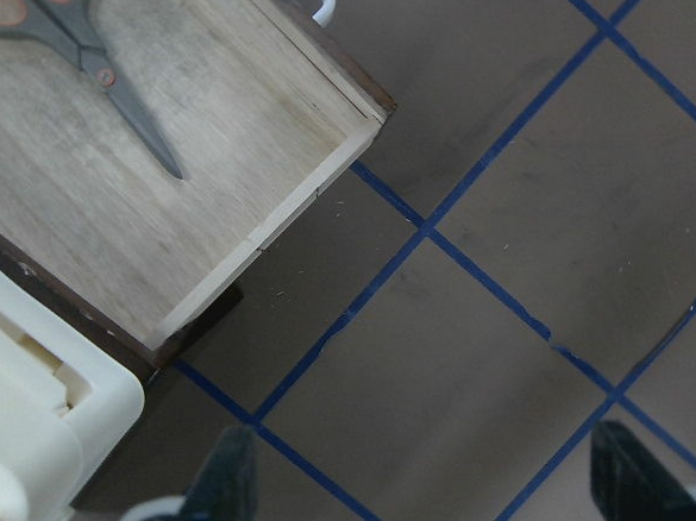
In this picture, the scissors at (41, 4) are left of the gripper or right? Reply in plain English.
Left, as far as I can tell.
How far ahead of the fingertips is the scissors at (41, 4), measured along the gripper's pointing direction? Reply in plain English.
About 21.6 cm along the axis.
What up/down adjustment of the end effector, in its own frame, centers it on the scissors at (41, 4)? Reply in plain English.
The gripper should go 18.8 cm up.
